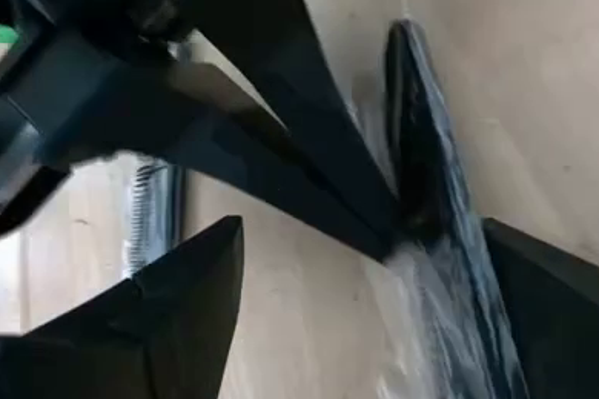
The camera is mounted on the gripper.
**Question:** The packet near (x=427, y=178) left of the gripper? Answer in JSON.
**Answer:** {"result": false}

